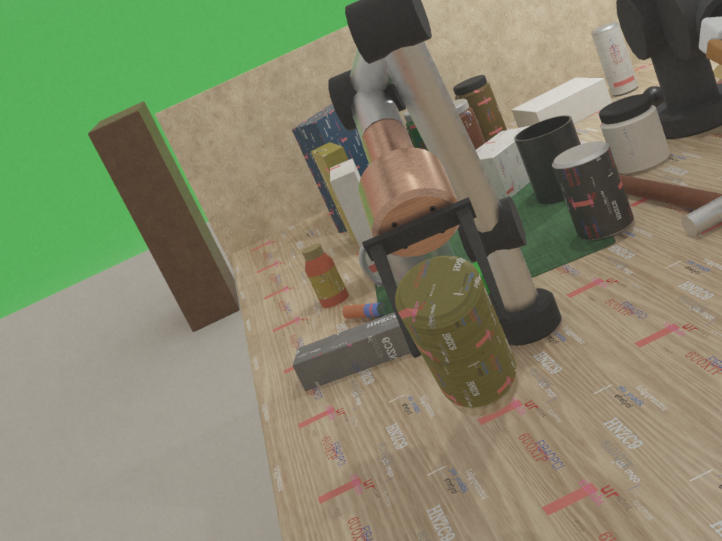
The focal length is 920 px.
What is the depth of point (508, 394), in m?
0.702
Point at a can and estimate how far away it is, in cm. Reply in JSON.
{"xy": [593, 191], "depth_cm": 113.4}
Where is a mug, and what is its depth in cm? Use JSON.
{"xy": [545, 154], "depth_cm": 133.1}
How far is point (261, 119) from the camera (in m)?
1.843
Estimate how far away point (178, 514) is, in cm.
247.7
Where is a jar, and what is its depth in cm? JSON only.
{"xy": [481, 104], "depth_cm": 177.5}
